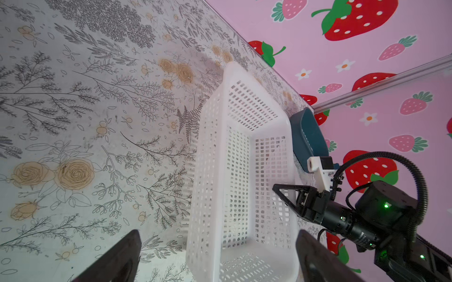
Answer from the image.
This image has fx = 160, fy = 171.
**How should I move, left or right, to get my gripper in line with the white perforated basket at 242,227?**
For the white perforated basket at 242,227, it's right.

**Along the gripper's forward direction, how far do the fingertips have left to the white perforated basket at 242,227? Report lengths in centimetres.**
The white perforated basket at 242,227: 19.9 centimetres.

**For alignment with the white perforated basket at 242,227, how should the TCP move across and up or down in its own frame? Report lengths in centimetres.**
The gripper should go 5.9 centimetres to the right and 24.4 centimetres down.

